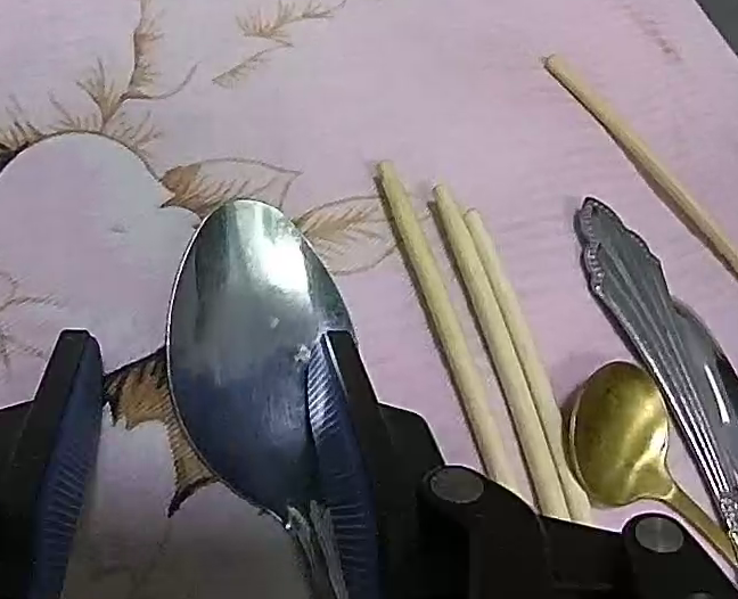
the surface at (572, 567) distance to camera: 0.08 m
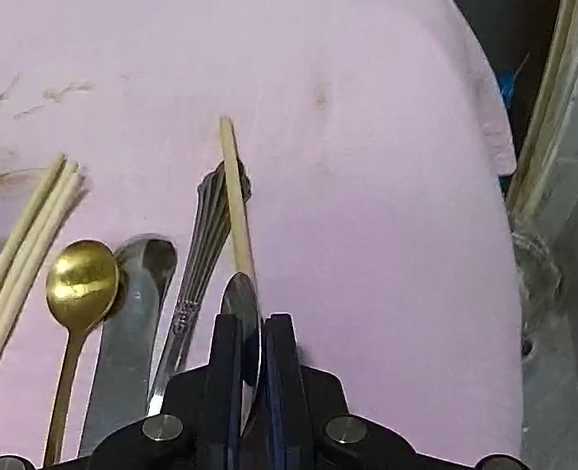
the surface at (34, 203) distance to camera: 0.19 m
